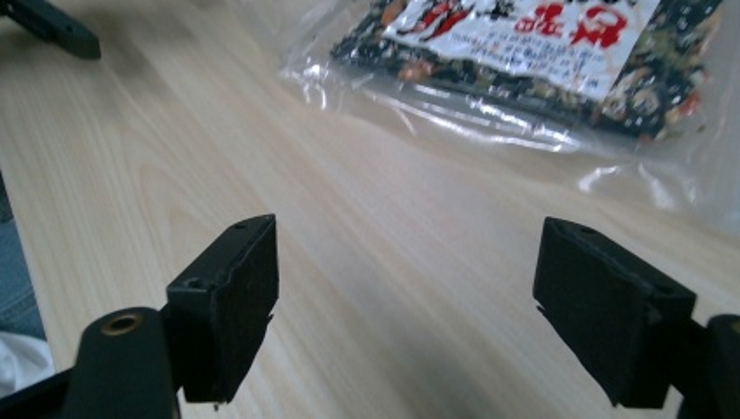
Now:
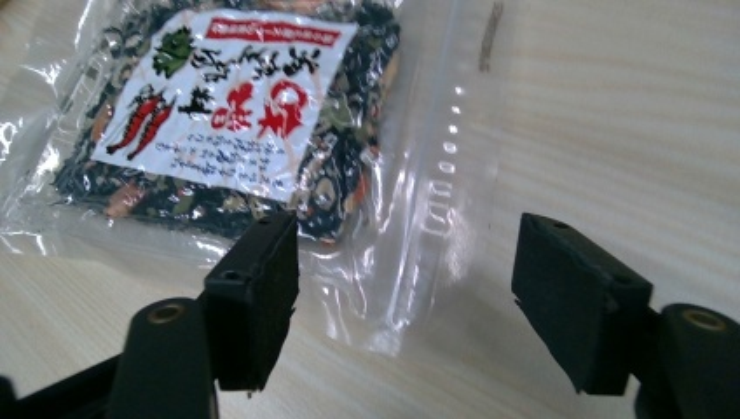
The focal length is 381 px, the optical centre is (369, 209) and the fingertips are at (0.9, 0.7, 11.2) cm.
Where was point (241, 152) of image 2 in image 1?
[552, 53]
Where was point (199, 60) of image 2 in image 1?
out of view
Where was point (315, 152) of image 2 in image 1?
[634, 67]
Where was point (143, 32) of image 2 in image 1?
out of view
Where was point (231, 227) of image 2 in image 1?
[538, 108]
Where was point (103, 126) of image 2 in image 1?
[394, 15]
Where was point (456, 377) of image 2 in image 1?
out of view
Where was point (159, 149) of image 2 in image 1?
[456, 39]
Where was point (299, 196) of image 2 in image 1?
[613, 99]
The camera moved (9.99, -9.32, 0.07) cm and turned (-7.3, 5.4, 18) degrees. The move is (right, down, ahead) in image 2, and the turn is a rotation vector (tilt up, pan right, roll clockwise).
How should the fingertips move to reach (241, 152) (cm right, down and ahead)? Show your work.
Same point in image 1: (552, 53)
Lens distortion: small
Corrected for the turn = (552, 53) rotated by (7.3, -5.4, -18) degrees = (455, -46)
Shift in x = 455 - 241 = 214 px
Pixels from centre = 455 - 369 = 86 px
Depth = (focal length * move right - pixels from centre * move ahead) / shift = (381 * 9.99 - 86 * 0.07) / 214 = (3806.19 - 6.02) / 214 = 3800.17 / 214 = 17.8 cm
Right of the camera = (x - centre x) * depth / focal length = (241 - 369) * 17.8 / 381 = -6.0 cm
Down from the camera = (y - centre y) * depth / focal length = (152 - 209) * 17.8 / 381 = -2.7 cm
Offset = (right, down, depth) - fingertips = (-6.0, -2.7, 17.8) - (0.9, 0.7, 11.2) = (-6.9, -3.4, 6.6) cm
If I closed now, would that point be between the fingertips? no
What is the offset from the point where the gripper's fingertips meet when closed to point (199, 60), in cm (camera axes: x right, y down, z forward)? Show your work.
Same point in image 1: out of view, so can't triangulate
Depth ≈ 20.1 cm
Right of the camera = (x - centre x) * depth / focal length = (199 - 369) * 20.1 / 381 = -9.0 cm
Down from the camera = (y - centre y) * depth / focal length = (60 - 209) * 20.1 / 381 = -7.9 cm
Offset = (right, down, depth) - fingertips = (-9.0, -7.9, 20.1) - (0.9, 0.7, 11.2) = (-9.9, -8.6, 8.9) cm
If I closed now, would that point be between the fingertips? no
